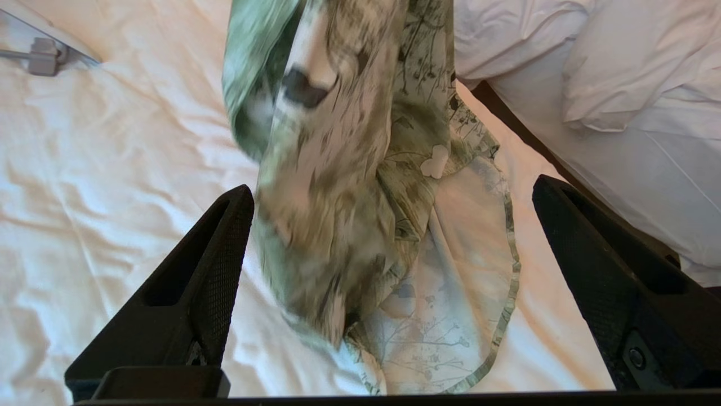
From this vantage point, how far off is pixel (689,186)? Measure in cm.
77.4 centimetres
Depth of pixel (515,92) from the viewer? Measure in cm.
99.2 centimetres
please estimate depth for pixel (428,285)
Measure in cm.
33.7 centimetres
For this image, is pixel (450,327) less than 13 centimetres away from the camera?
No
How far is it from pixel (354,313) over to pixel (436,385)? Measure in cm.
9.1 centimetres
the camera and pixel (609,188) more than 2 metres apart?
No
